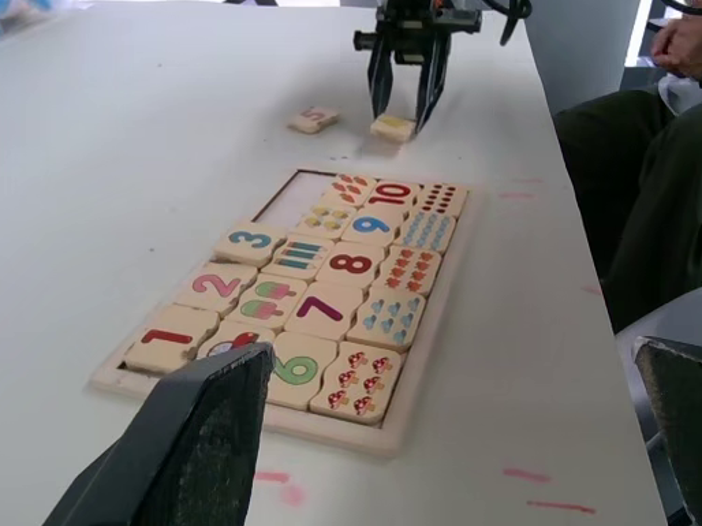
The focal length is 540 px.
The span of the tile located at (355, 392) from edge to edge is 1.1 inches.
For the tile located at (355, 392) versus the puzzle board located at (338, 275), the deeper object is the puzzle board.
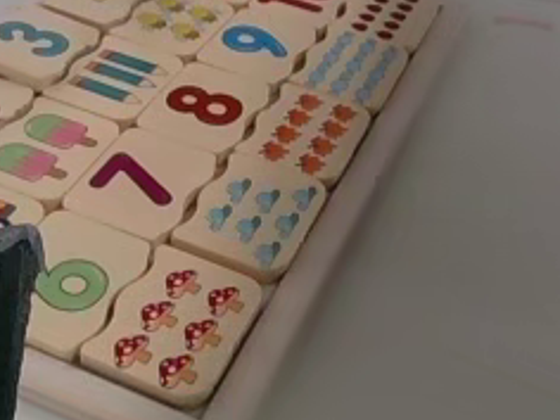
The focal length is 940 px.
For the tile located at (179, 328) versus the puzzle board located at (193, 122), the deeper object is the puzzle board.
